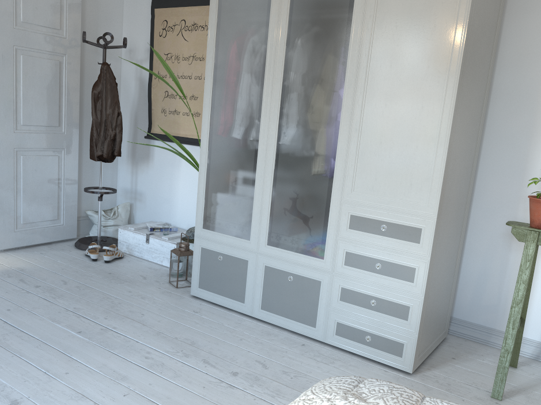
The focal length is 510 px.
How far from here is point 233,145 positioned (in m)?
5.49

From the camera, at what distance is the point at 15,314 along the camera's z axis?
2.69m

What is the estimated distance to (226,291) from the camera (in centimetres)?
304

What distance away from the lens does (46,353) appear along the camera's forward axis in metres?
2.31

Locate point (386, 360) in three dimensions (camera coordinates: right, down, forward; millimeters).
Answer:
(570, 779, 2504)

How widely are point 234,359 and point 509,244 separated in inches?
64.4

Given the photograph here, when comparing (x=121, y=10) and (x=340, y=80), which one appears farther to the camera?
(x=340, y=80)

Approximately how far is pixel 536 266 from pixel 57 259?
3125 millimetres

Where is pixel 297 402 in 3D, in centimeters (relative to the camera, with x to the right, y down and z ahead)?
(6, 43, 109)

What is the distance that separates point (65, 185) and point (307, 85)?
2619mm

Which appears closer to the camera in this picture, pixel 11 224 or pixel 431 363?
pixel 431 363

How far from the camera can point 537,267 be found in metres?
2.77

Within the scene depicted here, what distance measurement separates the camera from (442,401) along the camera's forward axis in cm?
107

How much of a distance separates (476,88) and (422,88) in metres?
0.38

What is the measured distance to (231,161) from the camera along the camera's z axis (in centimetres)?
594

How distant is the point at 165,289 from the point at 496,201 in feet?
6.79

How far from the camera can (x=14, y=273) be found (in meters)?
3.32

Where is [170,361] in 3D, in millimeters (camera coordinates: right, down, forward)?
(-467, 741, 2348)

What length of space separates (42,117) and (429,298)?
9.97 ft

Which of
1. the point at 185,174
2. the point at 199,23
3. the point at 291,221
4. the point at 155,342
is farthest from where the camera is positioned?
the point at 291,221

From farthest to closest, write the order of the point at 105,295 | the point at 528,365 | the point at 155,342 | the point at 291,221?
1. the point at 291,221
2. the point at 105,295
3. the point at 528,365
4. the point at 155,342

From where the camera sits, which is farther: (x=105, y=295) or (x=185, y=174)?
(x=185, y=174)

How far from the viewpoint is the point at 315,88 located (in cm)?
528
